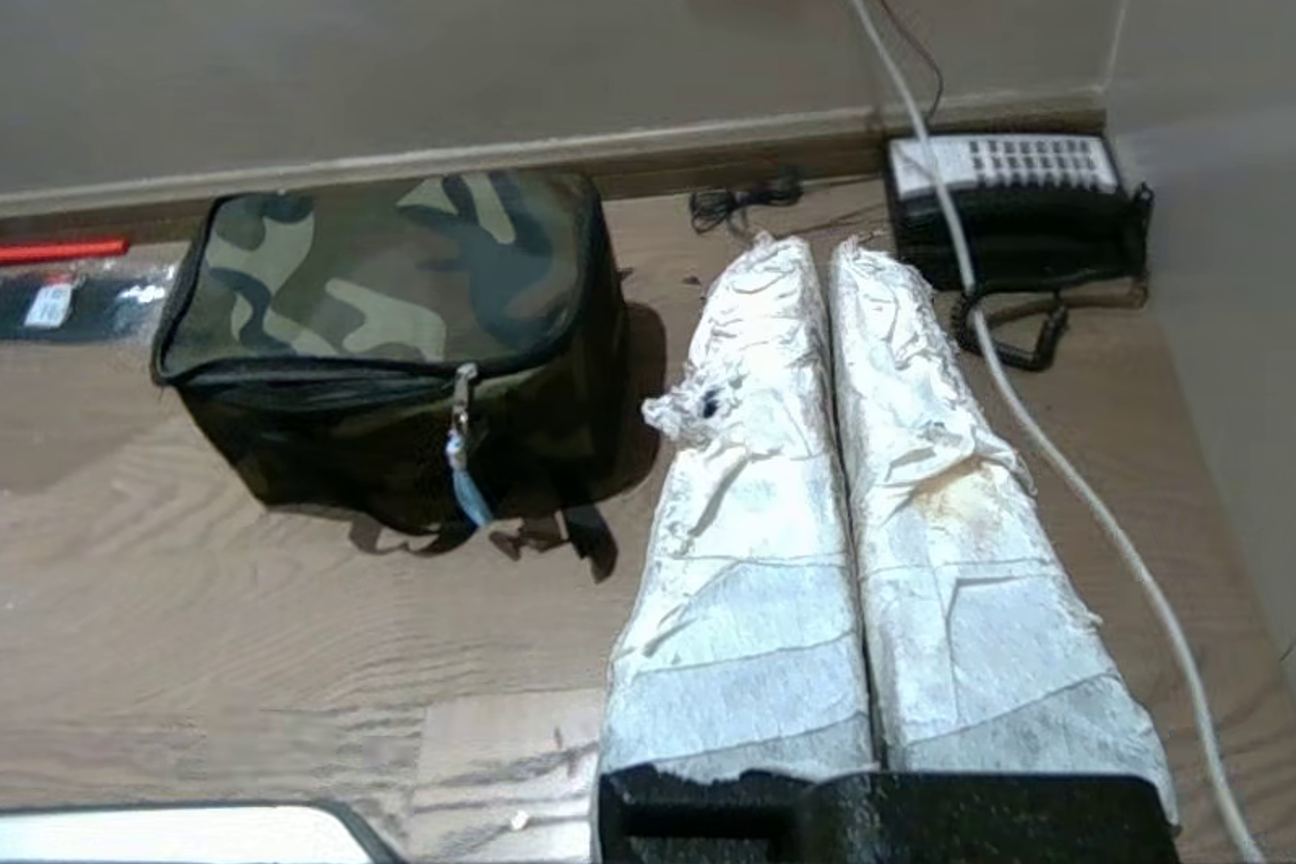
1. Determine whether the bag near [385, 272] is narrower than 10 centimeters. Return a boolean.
False
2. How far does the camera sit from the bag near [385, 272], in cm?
76.4 centimeters, roughly.
